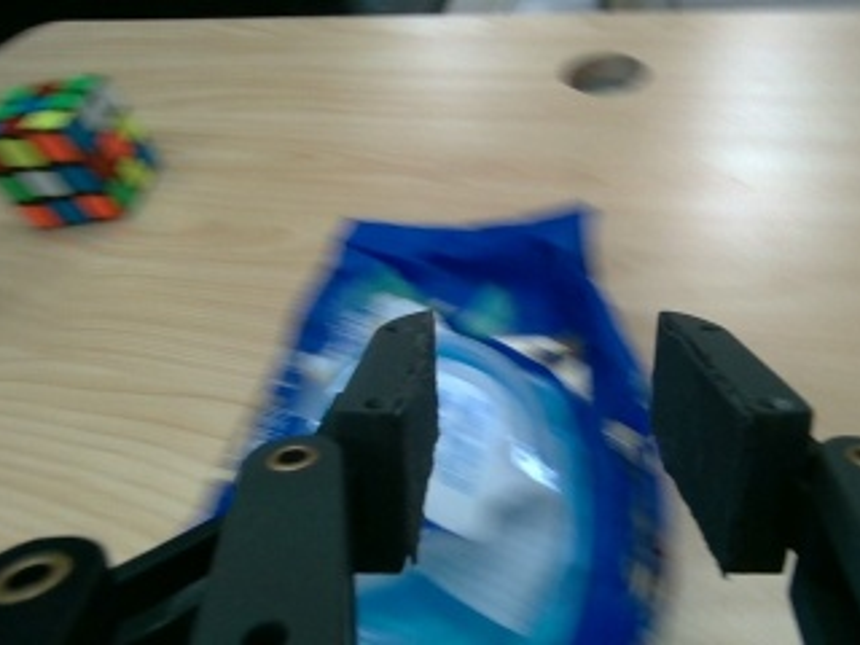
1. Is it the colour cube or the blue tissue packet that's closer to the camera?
The blue tissue packet is nearer.
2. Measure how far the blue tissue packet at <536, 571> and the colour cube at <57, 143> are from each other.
Estimated: 0.310 meters.
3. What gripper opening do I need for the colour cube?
About 0.075 meters across.
